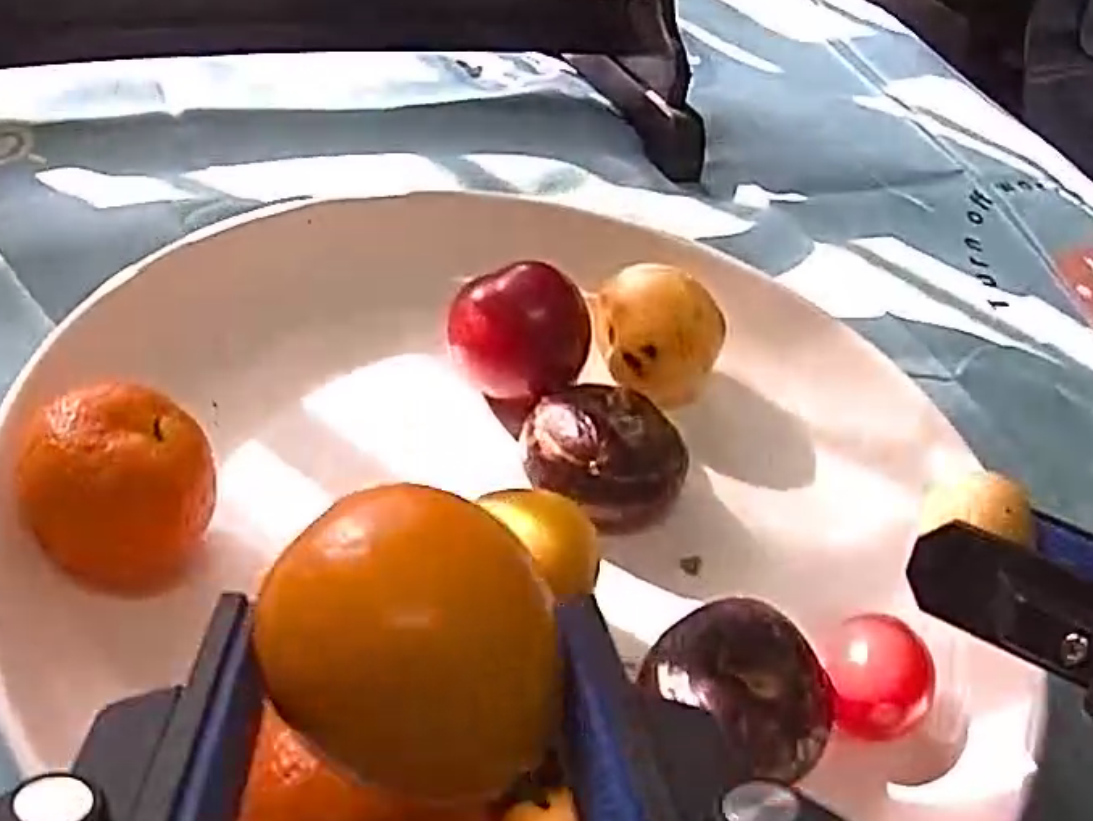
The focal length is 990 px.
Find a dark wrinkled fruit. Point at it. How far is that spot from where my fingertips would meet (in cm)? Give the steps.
Where the fingertips would meet: at (402, 623), depth: about 13.1 cm
Dark wrinkled fruit: at (595, 444), depth: about 23.8 cm
Forward = object depth - fingertip depth = 23.8 - 13.1 = 10.7 cm
Right of the fingertips: about 4.7 cm
Down from the fingertips: about -1.6 cm
Total distance = sqrt(forward^2 + right^2 + down^2) = sqrt(10.7^2 + 4.7^2 + (-1.6)^2) = 11.8 cm
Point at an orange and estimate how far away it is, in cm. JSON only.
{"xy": [407, 620], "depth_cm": 10.1}
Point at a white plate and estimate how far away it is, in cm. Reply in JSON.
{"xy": [290, 328], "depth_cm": 28.4}
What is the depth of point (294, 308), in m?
0.287
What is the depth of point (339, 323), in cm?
29.1
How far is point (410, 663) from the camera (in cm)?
10.0
